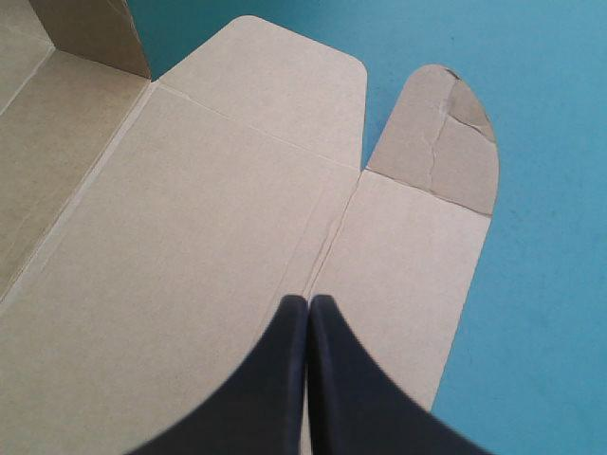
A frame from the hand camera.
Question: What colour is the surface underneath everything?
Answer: It is blue-green.

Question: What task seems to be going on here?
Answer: Folding or unfolding a cardboard box

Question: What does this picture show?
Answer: A partly unfolded piece of brown cardboard with rounded flaps lies on a blue-green surface, with dark gripper fingers at the bottom edge.

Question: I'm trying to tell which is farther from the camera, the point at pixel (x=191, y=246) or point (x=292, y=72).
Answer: point (x=292, y=72)

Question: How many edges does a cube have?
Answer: Twelve edges

